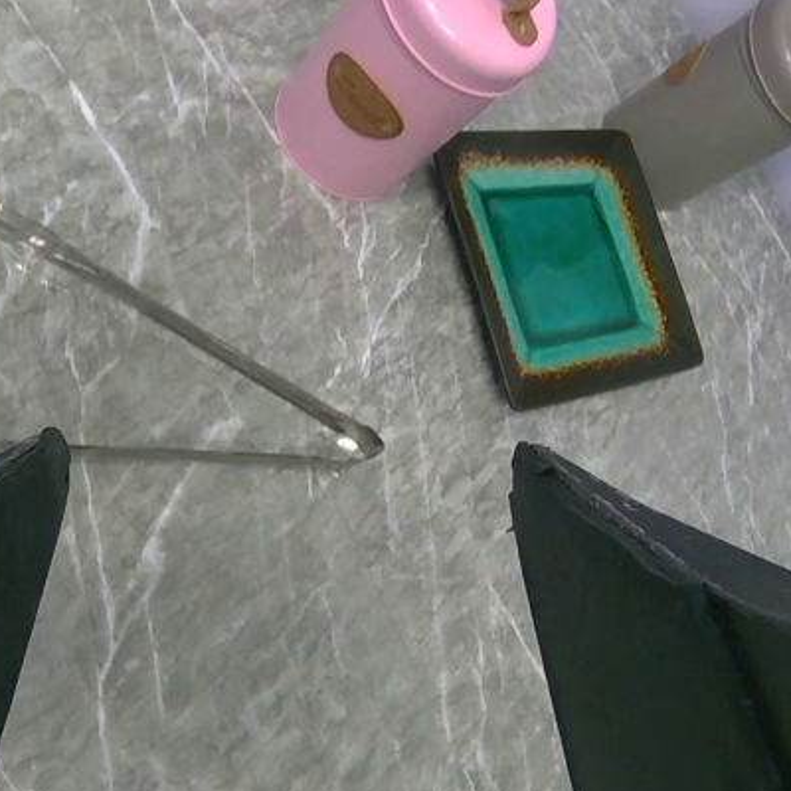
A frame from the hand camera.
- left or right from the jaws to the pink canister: right
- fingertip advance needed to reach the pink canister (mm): 299
